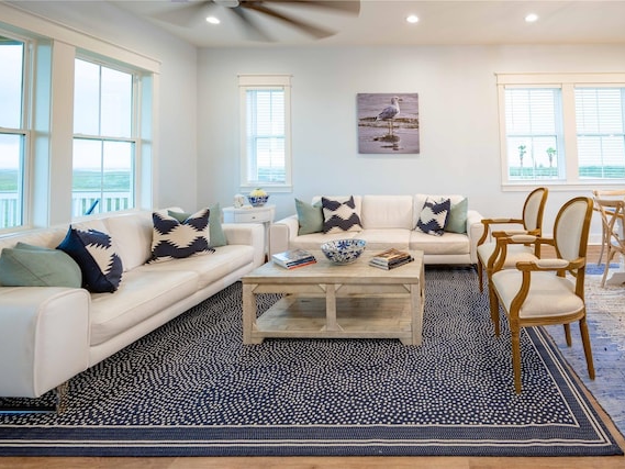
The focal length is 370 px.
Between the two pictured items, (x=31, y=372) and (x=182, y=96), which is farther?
(x=182, y=96)

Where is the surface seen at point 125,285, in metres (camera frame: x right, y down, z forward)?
(-1.24, 0.33, 2.43)

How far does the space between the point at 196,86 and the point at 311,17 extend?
219cm

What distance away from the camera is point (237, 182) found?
544 cm

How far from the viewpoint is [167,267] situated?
115 inches

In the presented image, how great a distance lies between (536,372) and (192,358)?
196cm

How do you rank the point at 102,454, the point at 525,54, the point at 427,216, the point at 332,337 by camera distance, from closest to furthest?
the point at 102,454, the point at 332,337, the point at 427,216, the point at 525,54

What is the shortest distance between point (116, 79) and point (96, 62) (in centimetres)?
33

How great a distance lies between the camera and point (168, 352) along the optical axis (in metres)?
2.35

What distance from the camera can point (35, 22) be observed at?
3.00 metres

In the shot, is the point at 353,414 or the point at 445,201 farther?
the point at 445,201

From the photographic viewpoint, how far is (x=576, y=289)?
1947 mm

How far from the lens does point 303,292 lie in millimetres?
2391

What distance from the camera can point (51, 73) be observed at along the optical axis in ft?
10.3

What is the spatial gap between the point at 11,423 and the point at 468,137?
5.58 m

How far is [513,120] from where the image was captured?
210 inches

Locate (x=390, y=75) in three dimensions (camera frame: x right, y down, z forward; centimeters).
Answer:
(113, -230, 528)

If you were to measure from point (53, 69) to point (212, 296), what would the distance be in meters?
2.39

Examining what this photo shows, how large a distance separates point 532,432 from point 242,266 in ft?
8.58

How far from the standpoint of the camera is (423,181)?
5.32m

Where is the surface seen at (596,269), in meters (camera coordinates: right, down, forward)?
(3.24, 0.40, 4.18)

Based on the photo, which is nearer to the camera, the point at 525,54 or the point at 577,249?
the point at 577,249

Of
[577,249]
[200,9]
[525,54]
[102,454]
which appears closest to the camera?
[102,454]
